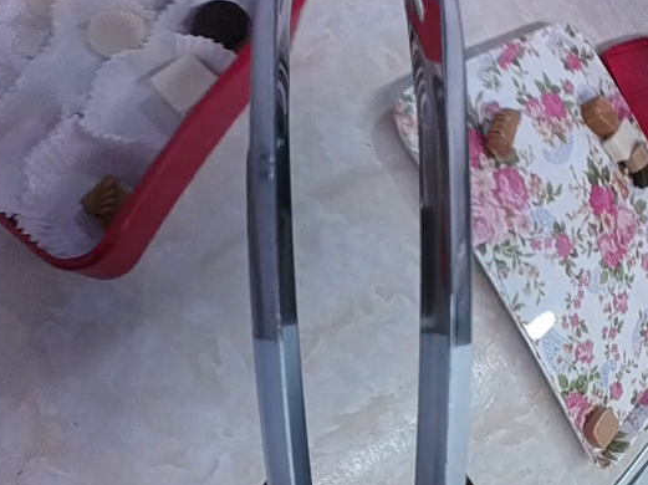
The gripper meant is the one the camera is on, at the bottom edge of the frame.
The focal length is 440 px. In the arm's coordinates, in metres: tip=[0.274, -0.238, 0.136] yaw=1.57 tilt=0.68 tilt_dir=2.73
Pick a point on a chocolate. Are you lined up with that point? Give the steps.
Chocolate: pixel (223, 23)
Where the gripper would land if lowered straight down: (287, 394)
Gap right in the image ≈ -0.043 m
Gap up in the image ≈ 0.193 m
Image right, in the arm's axes = (cos(yaw), sin(yaw)) = (cos(1.57), sin(1.57)) = (0.001, 1.000)
Image up, in the arm's axes = (-sin(yaw), cos(yaw)) = (-1.000, 0.001)
Move = gap right * image right + gap up * image up = -0.043 * (0.001, 1.000) + 0.193 * (-1.000, 0.001) = (-0.193, -0.043) m
Target = tip + move = (0.274, -0.238) + (-0.193, -0.043) = (0.081, -0.281) m
Length of the move = sqrt((-0.193)^2 + (-0.043)^2) = 0.198 m
Lined up (within 0.02 m)? 0.198 >= 0.02, so no
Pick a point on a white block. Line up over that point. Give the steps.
White block: pixel (187, 80)
Where the gripper would land if lowered straight down: (287, 394)
Gap right in the image ≈ -0.058 m
Gap up in the image ≈ 0.157 m
Image right, in the arm's axes = (cos(yaw), sin(yaw)) = (cos(1.57), sin(1.57)) = (0.001, 1.000)
Image up, in the arm's axes = (-sin(yaw), cos(yaw)) = (-1.000, 0.001)
Move = gap right * image right + gap up * image up = -0.058 * (0.001, 1.000) + 0.157 * (-1.000, 0.001) = (-0.157, -0.058) m
Target = tip + move = (0.274, -0.238) + (-0.157, -0.058) = (0.117, -0.296) m
Length of the move = sqrt((-0.157)^2 + (-0.058)^2) = 0.167 m
Lined up to begin with (within 0.02 m)? 0.167 >= 0.02, so no
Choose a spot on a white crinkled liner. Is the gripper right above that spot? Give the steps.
White crinkled liner: pixel (126, 110)
Where the gripper would land if lowered straight down: (287, 394)
Gap right in the image ≈ -0.091 m
Gap up in the image ≈ 0.146 m
Image right, in the arm's axes = (cos(yaw), sin(yaw)) = (cos(1.57), sin(1.57)) = (0.001, 1.000)
Image up, in the arm's axes = (-sin(yaw), cos(yaw)) = (-1.000, 0.001)
Move = gap right * image right + gap up * image up = -0.091 * (0.001, 1.000) + 0.146 * (-1.000, 0.001) = (-0.146, -0.091) m
Target = tip + move = (0.274, -0.238) + (-0.146, -0.091) = (0.128, -0.329) m
Length of the move = sqrt((-0.146)^2 + (-0.091)^2) = 0.172 m
Lined up (within 0.02 m)? 0.172 >= 0.02, so no
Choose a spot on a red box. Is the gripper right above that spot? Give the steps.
Red box: pixel (208, 122)
Where the gripper would land if lowered straight down: (287, 394)
Gap right in the image ≈ -0.043 m
Gap up in the image ≈ 0.123 m
Image right, in the arm's axes = (cos(yaw), sin(yaw)) = (cos(1.57), sin(1.57)) = (0.001, 1.000)
Image up, in the arm's axes = (-sin(yaw), cos(yaw)) = (-1.000, 0.001)
Move = gap right * image right + gap up * image up = -0.043 * (0.001, 1.000) + 0.123 * (-1.000, 0.001) = (-0.123, -0.043) m
Target = tip + move = (0.274, -0.238) + (-0.123, -0.043) = (0.151, -0.281) m
Length of the move = sqrt((-0.123)^2 + (-0.043)^2) = 0.130 m
Lined up (within 0.02 m)? 0.130 >= 0.02, so no
